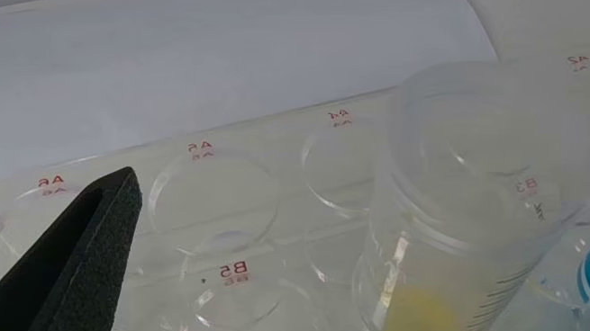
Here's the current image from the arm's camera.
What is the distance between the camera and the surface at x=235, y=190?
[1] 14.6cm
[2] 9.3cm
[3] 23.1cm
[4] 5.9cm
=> 3
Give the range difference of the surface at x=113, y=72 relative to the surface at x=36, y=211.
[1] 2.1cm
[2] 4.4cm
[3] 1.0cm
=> 2
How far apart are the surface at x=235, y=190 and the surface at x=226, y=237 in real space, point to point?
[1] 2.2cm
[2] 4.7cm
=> 1
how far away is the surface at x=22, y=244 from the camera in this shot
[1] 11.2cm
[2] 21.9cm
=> 2
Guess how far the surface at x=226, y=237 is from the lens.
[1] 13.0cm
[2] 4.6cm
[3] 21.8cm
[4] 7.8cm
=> 3
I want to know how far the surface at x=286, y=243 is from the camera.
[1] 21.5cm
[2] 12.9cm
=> 1
